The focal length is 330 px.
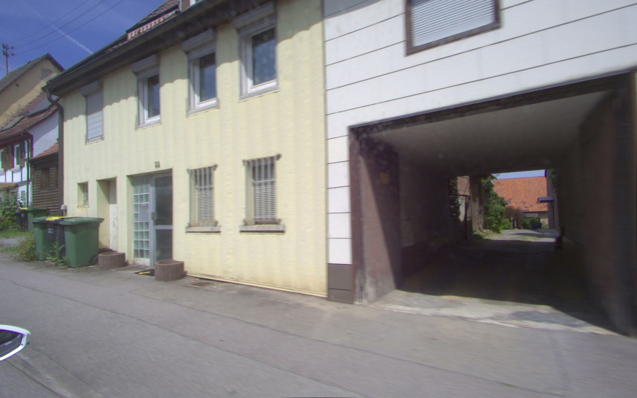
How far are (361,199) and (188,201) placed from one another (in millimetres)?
3650

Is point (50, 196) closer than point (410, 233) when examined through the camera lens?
No

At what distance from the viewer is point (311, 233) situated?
16.2ft

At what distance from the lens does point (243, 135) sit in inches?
224

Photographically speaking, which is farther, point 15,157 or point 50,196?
point 15,157

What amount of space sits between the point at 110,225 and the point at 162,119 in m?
3.39

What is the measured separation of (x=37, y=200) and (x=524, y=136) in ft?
65.8

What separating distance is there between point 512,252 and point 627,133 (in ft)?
26.1

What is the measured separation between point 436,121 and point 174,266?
16.3 ft

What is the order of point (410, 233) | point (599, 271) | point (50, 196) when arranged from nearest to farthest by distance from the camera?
point (599, 271) < point (410, 233) < point (50, 196)

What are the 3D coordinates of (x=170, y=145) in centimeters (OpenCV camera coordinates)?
(-306, -117, 668)

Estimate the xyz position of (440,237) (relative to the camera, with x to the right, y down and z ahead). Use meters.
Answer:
(3.31, 0.84, 8.85)

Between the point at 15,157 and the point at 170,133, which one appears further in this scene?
the point at 15,157

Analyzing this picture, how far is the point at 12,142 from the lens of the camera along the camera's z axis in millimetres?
17788

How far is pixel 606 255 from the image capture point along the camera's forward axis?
145 inches

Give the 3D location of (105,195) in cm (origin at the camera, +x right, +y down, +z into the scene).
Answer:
(-545, -22, 830)

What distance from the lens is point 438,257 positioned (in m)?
8.40

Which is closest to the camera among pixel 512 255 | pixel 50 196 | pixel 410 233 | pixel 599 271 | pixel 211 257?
pixel 599 271

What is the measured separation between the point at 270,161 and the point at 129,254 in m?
4.49

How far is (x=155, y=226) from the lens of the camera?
7216 millimetres

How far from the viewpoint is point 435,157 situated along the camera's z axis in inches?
271

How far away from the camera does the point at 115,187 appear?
8315 millimetres

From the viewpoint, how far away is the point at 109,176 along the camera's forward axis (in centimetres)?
791
